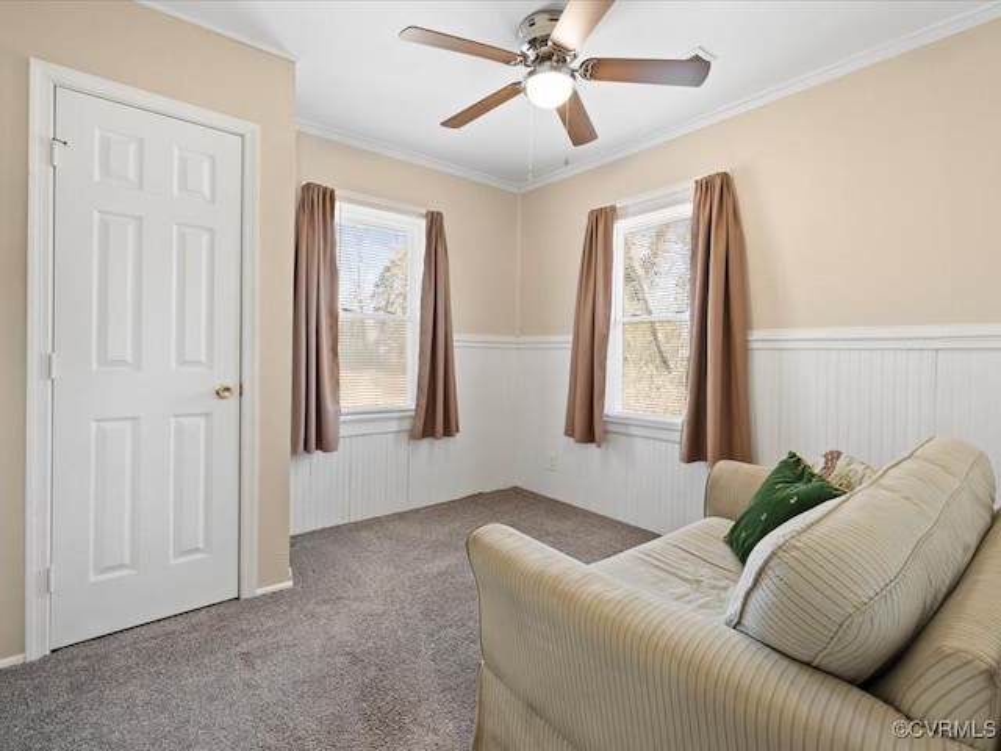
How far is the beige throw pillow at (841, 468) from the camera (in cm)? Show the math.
Opposite edges: (817, 460), (865, 482)
Actual span ≈ 18.8 cm
Apparent span = sqrt((865 - 817)^2 + (482 - 460)^2) = 53 px
Focal length ≈ 510 px
Depth = focal length * actual span / apparent span = 510 * 18.8 / 53 = 180.9 cm
